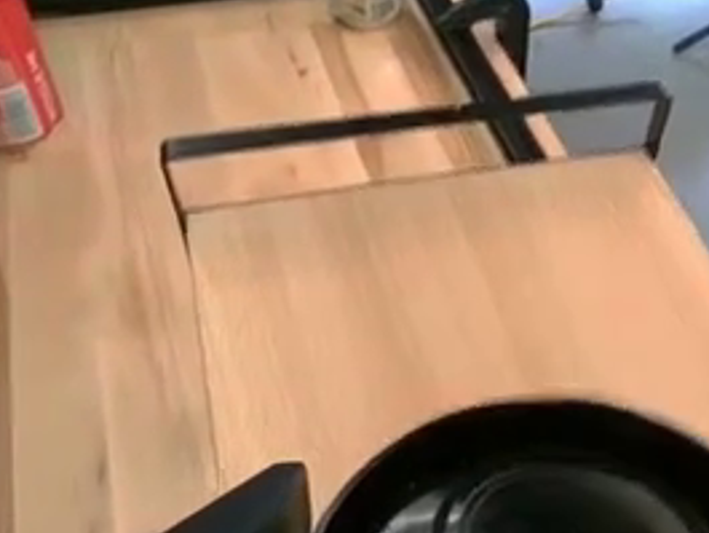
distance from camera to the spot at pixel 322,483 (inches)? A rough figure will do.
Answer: Roughly 11 in.
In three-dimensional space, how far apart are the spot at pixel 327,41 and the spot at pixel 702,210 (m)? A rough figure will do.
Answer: Roughly 1.34 m.
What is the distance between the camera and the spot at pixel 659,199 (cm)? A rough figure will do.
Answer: Roughly 35 cm.
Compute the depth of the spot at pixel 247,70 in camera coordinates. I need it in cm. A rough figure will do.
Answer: Roughly 68 cm.
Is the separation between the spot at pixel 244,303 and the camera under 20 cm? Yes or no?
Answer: No.
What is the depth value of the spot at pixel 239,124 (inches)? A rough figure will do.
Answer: Roughly 25 in.
